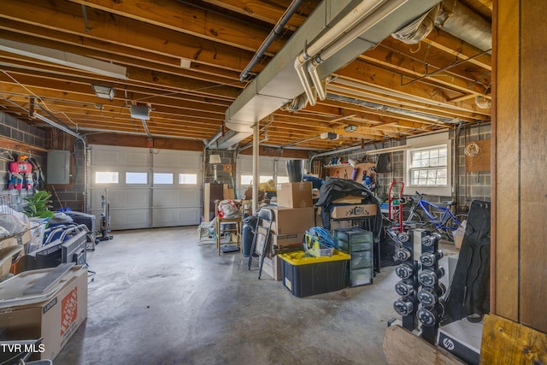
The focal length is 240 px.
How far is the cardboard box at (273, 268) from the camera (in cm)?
333.4
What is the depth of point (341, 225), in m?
3.653
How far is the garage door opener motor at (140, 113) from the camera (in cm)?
389.6
